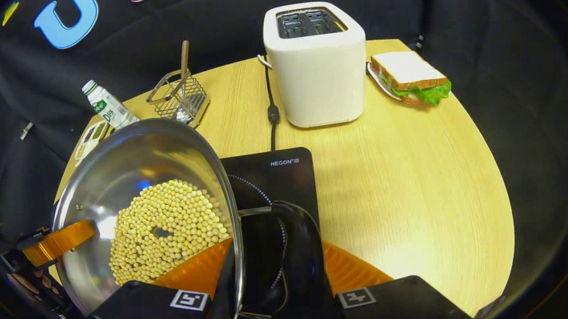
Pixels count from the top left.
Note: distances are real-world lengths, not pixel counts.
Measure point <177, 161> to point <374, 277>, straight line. 19.7 cm
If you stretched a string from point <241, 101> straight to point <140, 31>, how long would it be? 52.1 cm
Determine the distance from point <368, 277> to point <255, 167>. 20.1 cm
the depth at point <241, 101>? 40.6 cm
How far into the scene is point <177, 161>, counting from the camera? 19.2 cm
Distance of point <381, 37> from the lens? 57.0 cm
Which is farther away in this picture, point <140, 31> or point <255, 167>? point <140, 31>
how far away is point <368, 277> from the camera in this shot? 8.0 cm
